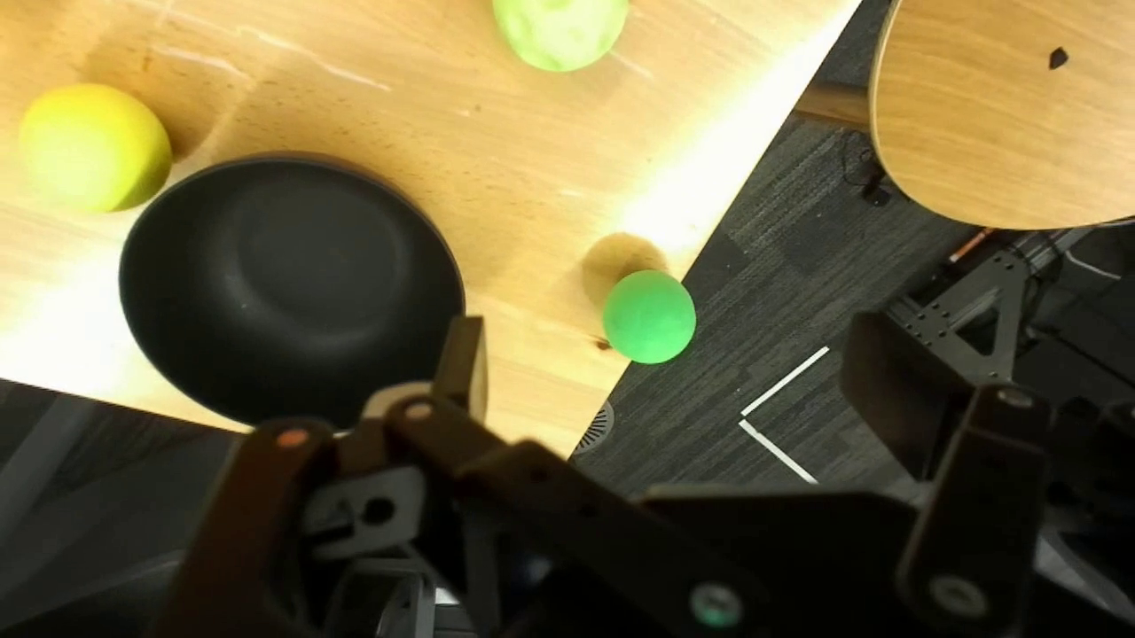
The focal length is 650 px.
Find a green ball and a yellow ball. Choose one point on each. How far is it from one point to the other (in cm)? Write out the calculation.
Green ball: pixel (648, 313), depth ≈ 41.4 cm
Yellow ball: pixel (96, 153), depth ≈ 31.3 cm
Difference across the image ≈ 28.8 cm
Depth difference = 41.4 - 31.3 = 10.1 cm
Total distance = √(difference across the image² + depth difference²) = √(28.8² + 10.1²) = 30.5 cm
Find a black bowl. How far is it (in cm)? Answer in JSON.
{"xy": [289, 280], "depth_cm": 40.8}
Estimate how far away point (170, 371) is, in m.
0.36
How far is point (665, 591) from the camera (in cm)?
6.9
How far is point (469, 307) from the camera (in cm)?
43.5
